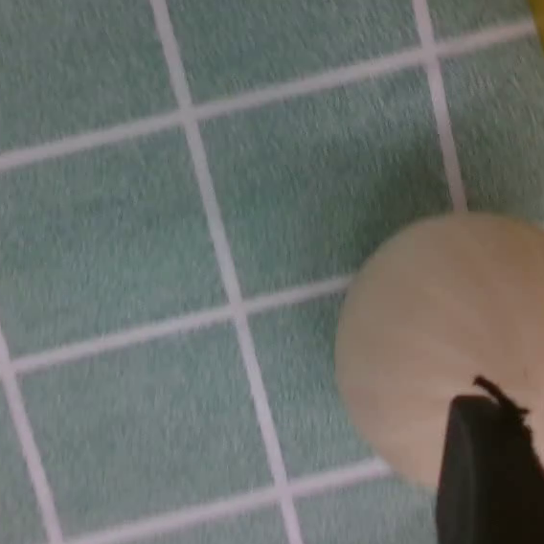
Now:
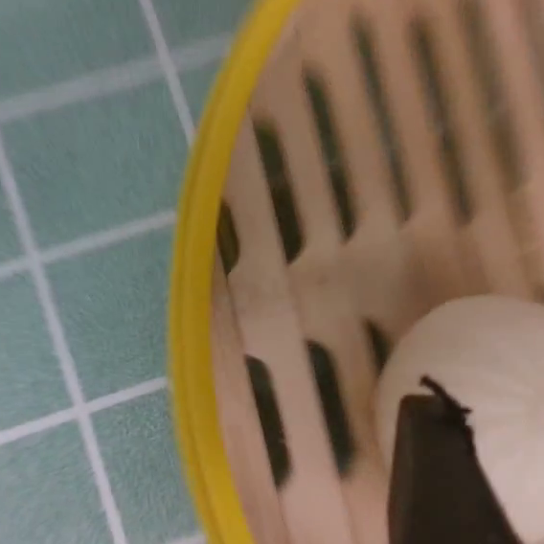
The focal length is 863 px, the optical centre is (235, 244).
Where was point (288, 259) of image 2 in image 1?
out of view
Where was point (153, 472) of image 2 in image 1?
out of view
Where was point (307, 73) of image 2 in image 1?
out of view
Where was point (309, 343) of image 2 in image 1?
out of view
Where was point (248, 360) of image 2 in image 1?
out of view
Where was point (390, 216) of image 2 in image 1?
out of view
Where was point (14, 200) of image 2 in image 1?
out of view
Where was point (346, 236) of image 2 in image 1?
out of view
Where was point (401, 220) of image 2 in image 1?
out of view
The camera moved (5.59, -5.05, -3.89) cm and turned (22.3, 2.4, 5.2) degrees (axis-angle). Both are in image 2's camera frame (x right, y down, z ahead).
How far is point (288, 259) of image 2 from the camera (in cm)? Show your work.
In image 1: out of view, so can't triangulate
Estimated depth ≈ 20.1 cm
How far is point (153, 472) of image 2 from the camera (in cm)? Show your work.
In image 1: out of view, so can't triangulate
Estimated depth ≈ 21.9 cm
